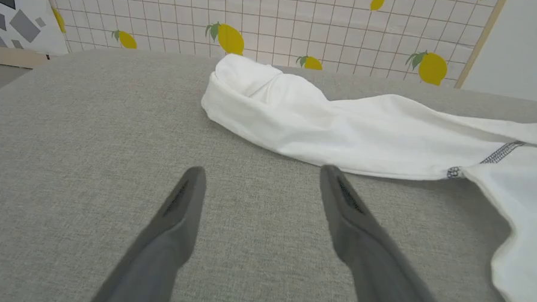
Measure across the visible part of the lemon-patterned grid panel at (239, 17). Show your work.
Actual span ≈ 123.0 cm
Edge pixels: (62, 17), (489, 17)
Span in pixels = 489 − 62 = 427 px
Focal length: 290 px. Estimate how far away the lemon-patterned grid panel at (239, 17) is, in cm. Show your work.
Distance from the camera = focal length × actual span / span in pixels = 290 × 123.0 / 427 = 83.5 cm
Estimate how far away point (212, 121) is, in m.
0.27
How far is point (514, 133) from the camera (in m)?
0.25
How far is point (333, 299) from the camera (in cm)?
15.3
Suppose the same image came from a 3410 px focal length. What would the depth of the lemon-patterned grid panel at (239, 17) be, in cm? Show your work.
Distance from the camera = focal length × actual span / span in pixels = 3410 × 123.0 / 427 = 982.3 cm
